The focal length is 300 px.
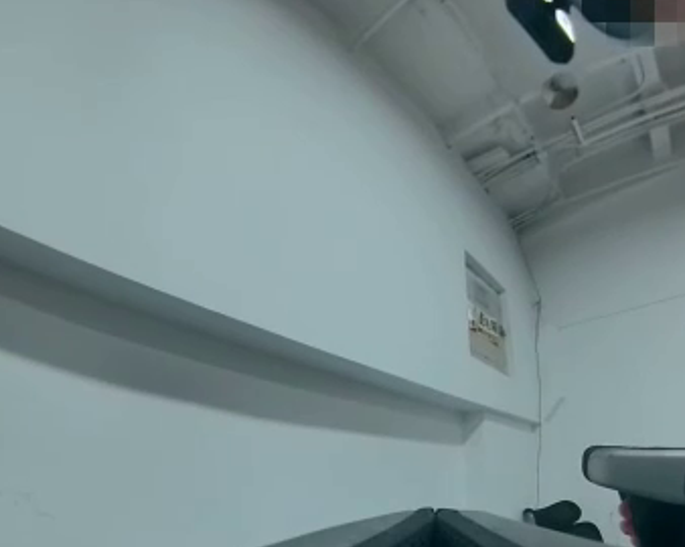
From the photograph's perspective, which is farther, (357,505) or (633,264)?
(633,264)

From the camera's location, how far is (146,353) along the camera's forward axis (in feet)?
2.064

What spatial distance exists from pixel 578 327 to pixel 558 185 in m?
1.173

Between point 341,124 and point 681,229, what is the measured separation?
7.222ft

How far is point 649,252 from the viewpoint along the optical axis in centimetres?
144.8

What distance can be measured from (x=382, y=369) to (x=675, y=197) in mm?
2499

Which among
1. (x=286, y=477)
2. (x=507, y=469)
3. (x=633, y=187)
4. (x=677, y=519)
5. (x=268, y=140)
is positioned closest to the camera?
(x=677, y=519)

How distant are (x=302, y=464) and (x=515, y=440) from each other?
1.187 meters

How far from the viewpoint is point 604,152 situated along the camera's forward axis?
6.268 ft

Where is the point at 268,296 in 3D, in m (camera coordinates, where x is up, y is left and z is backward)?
(-0.049, 0.167, -0.715)

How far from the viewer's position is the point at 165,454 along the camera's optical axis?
0.550 m

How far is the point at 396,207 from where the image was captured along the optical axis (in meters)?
1.221

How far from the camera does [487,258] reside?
5.509ft

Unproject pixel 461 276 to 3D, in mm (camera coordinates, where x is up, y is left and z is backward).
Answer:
(3, -543, -1368)

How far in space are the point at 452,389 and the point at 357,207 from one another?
72.4 centimetres

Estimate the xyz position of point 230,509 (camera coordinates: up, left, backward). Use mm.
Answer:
(-493, 284, -554)

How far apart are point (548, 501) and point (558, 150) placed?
2353 mm

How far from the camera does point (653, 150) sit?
1592 mm

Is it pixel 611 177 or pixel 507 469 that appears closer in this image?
pixel 507 469

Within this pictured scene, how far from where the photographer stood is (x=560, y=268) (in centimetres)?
195.9

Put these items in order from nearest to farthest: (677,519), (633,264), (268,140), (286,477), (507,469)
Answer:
1. (677,519)
2. (286,477)
3. (268,140)
4. (507,469)
5. (633,264)

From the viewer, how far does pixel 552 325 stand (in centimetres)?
175.9

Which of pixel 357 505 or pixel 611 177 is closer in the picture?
pixel 357 505
